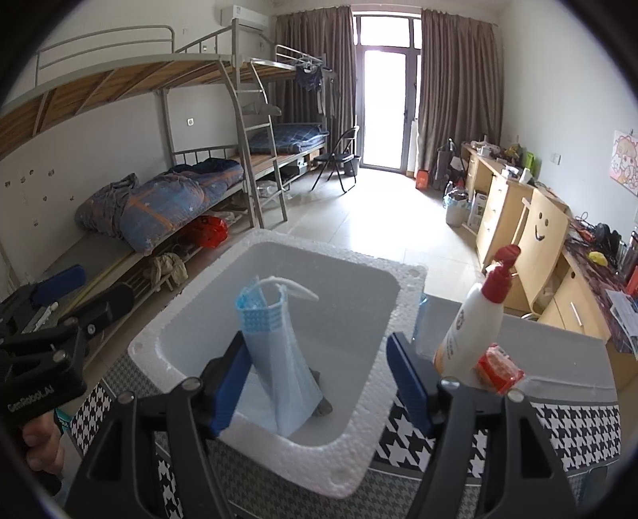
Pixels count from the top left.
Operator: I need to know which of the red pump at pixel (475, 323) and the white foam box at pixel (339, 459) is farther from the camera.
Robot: the red pump
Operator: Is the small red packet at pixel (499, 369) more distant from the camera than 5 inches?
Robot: yes
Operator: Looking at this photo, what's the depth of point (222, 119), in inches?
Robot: 97.5 inches
